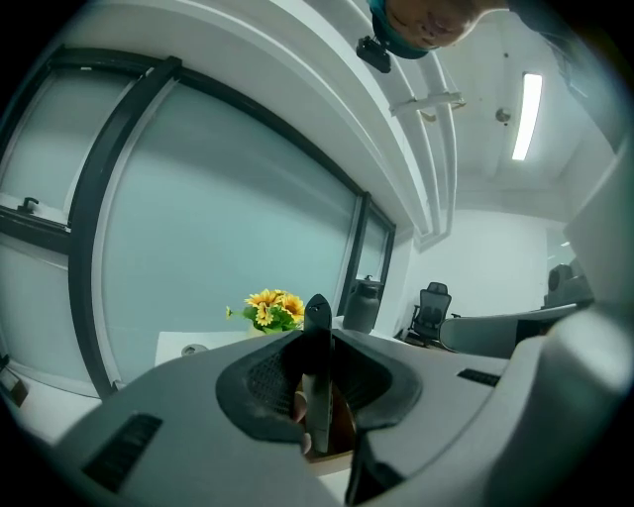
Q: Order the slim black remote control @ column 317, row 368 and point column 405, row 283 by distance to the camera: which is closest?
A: slim black remote control @ column 317, row 368
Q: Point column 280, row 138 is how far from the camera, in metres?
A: 0.76
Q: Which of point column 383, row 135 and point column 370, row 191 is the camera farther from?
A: point column 370, row 191
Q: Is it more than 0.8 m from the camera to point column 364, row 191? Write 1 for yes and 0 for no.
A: 1
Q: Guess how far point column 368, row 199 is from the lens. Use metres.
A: 1.32
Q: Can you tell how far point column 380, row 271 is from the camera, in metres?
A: 1.88
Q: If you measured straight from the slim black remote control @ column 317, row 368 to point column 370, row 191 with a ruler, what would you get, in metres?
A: 1.46
